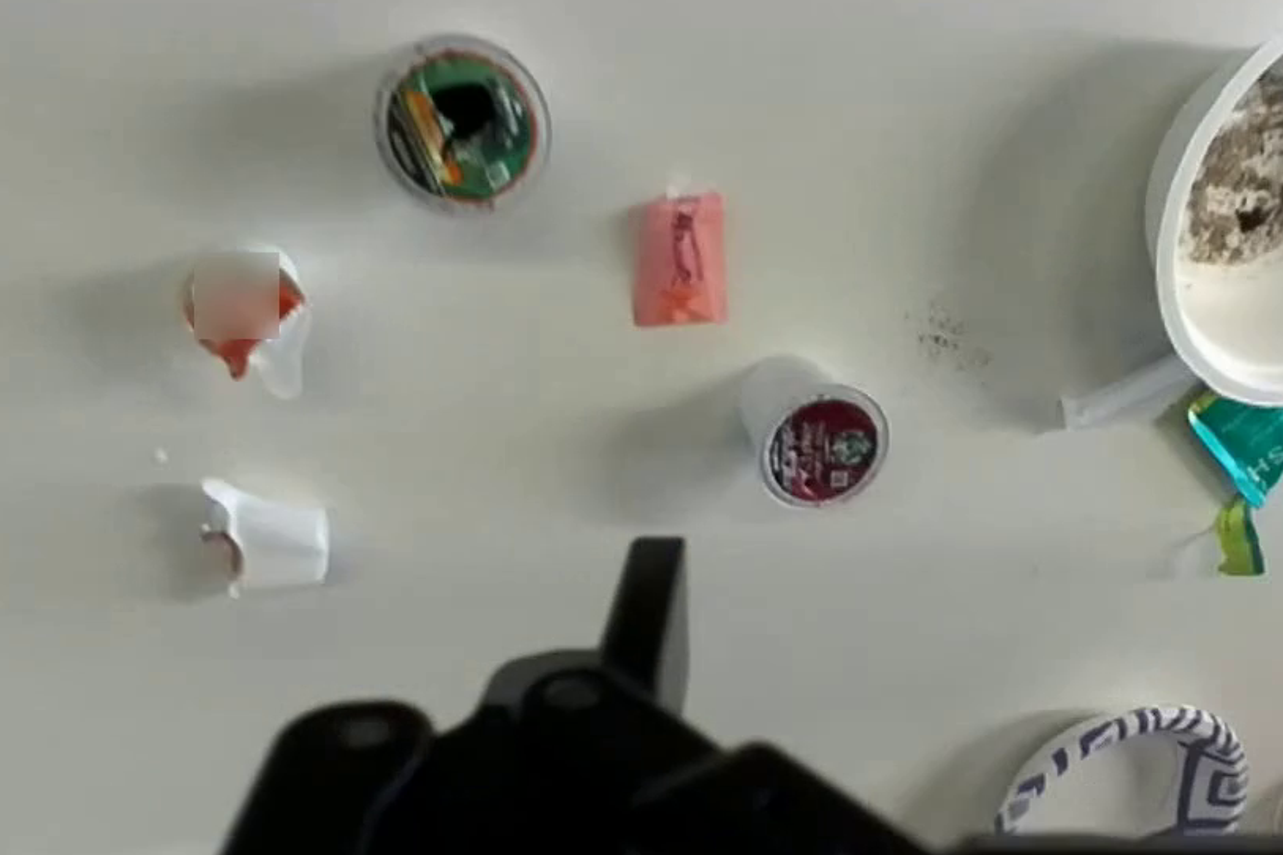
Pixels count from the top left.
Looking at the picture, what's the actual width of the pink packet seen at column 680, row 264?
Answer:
1.3 inches
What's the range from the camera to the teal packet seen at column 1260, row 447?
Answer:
20.7 inches
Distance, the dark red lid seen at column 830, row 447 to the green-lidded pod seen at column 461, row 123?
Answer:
6.4 inches
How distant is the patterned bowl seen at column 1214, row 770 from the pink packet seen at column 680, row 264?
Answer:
15.7 inches
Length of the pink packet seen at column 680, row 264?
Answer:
1.9 inches
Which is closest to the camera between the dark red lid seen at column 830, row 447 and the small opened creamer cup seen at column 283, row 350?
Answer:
the small opened creamer cup
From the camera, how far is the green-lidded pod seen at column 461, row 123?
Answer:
12.6 inches
